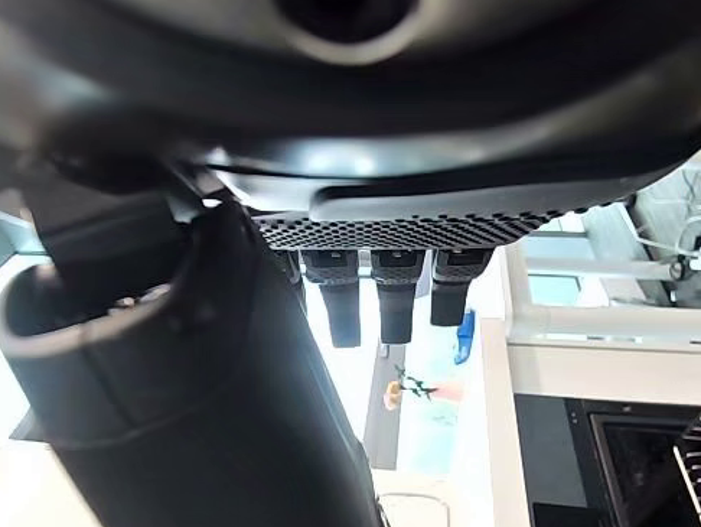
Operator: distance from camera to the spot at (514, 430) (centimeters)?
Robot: 54.8 centimeters
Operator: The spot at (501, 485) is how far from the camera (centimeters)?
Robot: 49.5 centimeters
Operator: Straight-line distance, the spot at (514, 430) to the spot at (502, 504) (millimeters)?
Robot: 100 millimeters
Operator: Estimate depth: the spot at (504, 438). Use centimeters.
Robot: 54.2 centimeters
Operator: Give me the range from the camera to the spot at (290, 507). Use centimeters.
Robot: 6.2 centimeters
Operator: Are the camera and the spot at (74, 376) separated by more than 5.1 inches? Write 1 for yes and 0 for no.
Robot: 0
